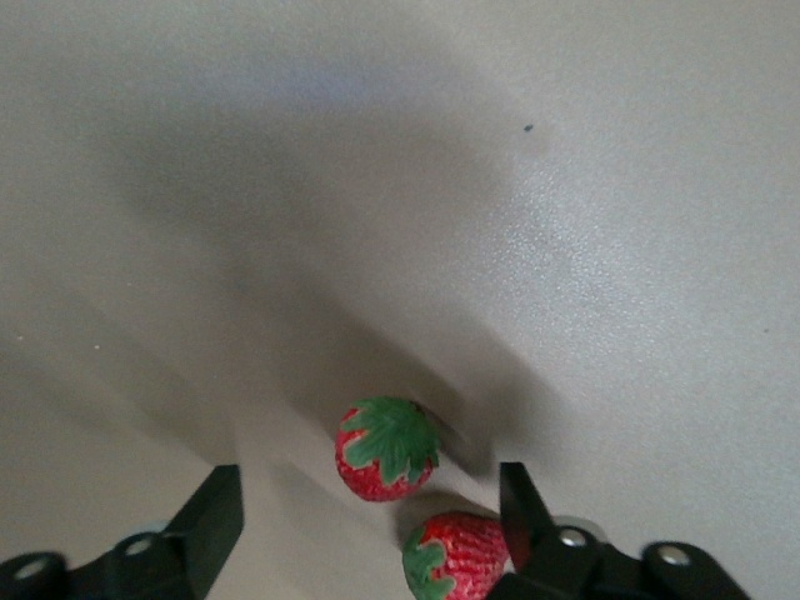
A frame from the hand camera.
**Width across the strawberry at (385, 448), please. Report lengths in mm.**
31

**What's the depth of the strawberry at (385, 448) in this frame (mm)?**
139

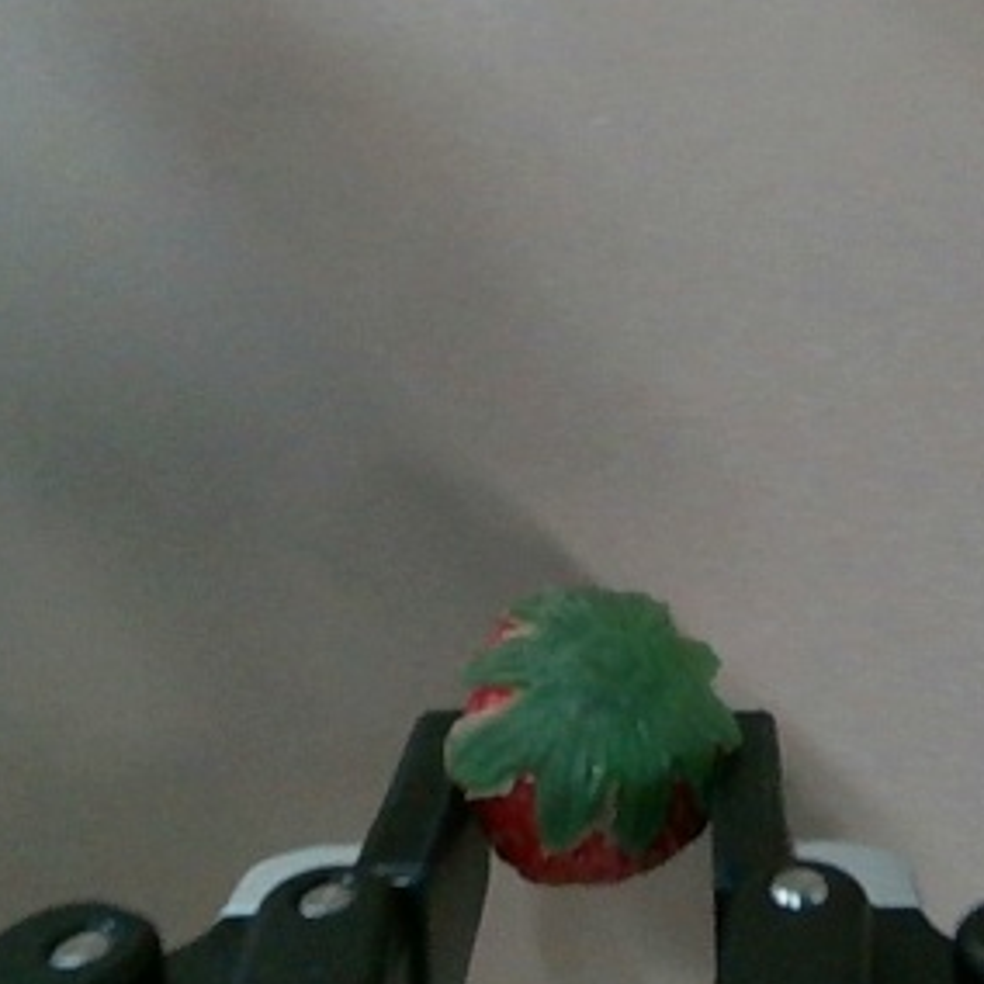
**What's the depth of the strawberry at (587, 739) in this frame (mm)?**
138

